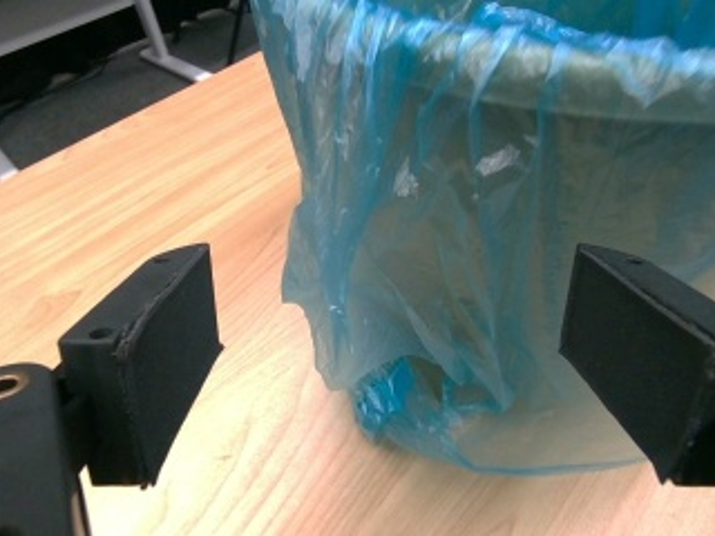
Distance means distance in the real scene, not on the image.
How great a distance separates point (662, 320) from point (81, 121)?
206.6 cm

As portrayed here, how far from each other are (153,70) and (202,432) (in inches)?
82.81

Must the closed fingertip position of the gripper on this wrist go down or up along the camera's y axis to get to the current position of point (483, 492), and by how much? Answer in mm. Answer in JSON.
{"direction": "down", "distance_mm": 98}

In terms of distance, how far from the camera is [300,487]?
23.4 centimetres

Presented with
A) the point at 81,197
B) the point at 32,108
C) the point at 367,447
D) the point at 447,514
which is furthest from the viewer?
the point at 32,108

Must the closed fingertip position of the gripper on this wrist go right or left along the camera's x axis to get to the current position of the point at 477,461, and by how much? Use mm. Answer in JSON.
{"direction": "right", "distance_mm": 46}

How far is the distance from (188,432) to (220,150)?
26.2cm

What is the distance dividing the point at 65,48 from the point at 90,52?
0.317ft

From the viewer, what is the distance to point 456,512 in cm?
22.3

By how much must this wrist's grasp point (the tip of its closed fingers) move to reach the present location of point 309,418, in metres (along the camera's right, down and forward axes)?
(-0.034, 0.072, 0.144)

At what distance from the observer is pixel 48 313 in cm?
31.7

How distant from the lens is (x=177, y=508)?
23.1 centimetres

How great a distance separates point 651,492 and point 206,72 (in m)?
1.999

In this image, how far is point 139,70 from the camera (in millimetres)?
2001

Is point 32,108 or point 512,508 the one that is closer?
point 512,508

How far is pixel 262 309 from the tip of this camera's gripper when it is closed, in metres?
0.208

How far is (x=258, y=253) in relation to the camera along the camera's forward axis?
0.342m

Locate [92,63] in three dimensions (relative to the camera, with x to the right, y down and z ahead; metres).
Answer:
(-1.117, -0.864, 2.024)

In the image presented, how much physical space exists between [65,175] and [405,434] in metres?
0.375

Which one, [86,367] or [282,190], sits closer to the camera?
[86,367]

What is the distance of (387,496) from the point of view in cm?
22.9

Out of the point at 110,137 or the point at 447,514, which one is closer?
the point at 447,514

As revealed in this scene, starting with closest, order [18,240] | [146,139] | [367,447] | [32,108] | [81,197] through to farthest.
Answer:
[367,447], [18,240], [81,197], [146,139], [32,108]

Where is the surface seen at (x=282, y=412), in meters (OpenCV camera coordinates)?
(-0.040, 0.078, 0.261)

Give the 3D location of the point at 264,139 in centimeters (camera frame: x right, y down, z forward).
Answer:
(-8.4, -11.6, 43.8)

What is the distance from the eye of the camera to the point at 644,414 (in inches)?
3.13

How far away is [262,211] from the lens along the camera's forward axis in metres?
0.372
